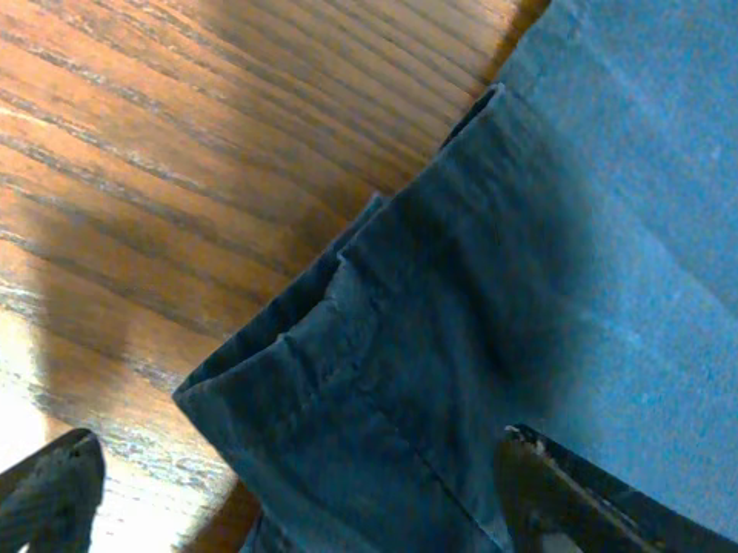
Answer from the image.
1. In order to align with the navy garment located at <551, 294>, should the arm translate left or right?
right
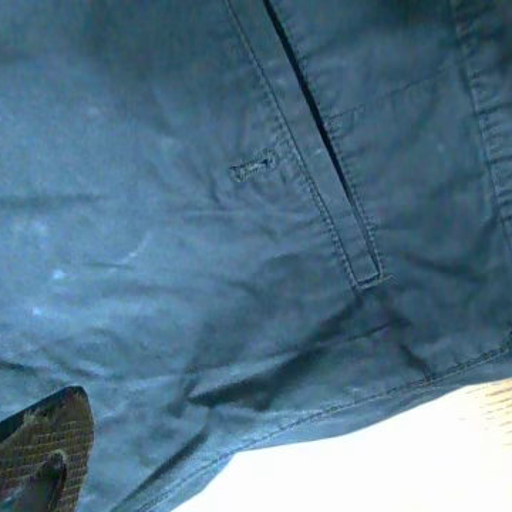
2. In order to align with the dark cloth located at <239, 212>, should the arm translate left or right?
left
